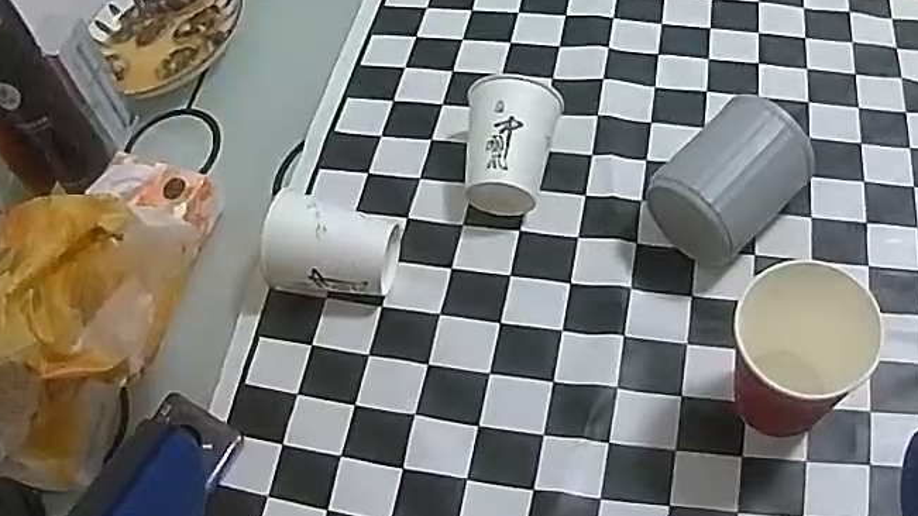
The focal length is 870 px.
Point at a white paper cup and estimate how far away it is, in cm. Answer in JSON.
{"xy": [327, 244], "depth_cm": 58.3}
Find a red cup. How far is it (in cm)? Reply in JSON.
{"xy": [804, 347], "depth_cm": 48.1}
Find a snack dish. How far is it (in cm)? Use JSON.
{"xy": [165, 30], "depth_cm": 79.5}
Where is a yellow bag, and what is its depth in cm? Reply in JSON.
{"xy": [64, 319], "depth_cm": 42.6}
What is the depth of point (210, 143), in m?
0.721
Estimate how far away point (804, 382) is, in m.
0.476
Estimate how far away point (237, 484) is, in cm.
53.8
